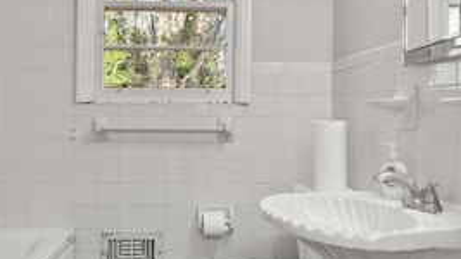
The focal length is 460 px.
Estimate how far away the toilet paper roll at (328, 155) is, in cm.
195.8
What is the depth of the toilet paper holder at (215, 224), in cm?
222.9
